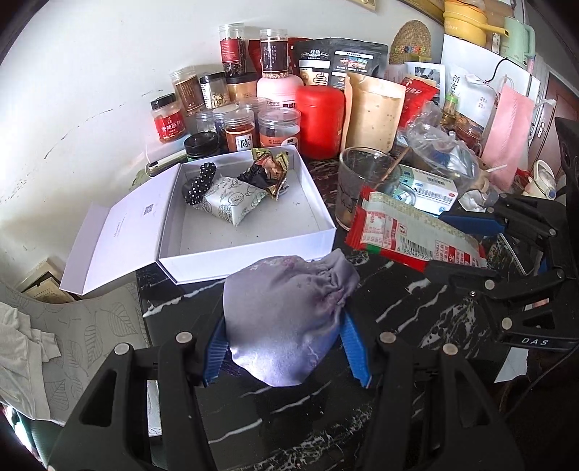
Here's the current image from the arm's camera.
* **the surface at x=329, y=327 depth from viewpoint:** 0.089 meters
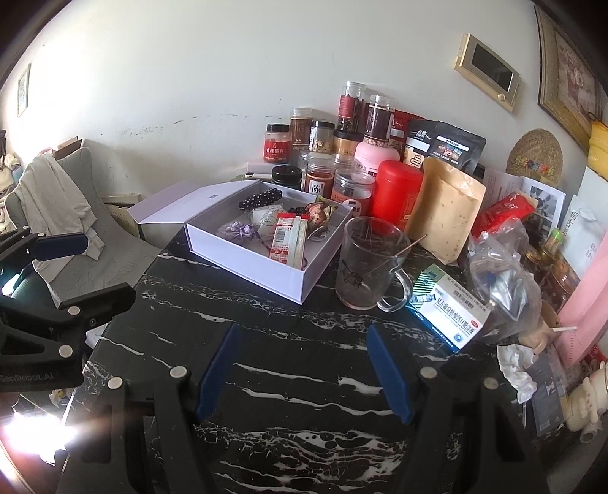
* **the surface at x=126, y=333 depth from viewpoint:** 0.247 meters
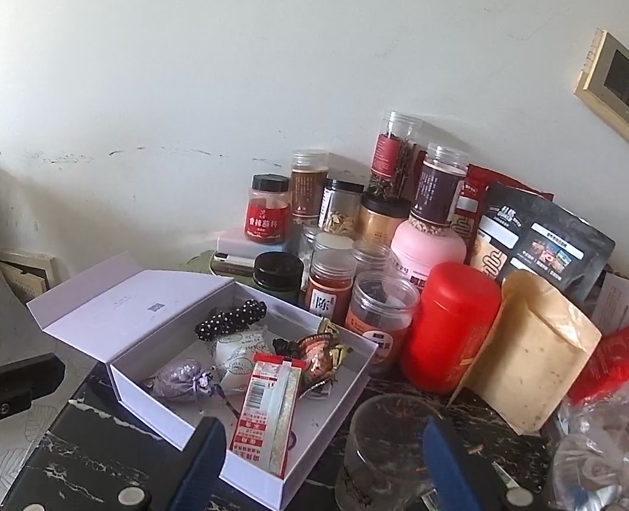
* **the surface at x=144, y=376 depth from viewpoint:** 0.377 meters
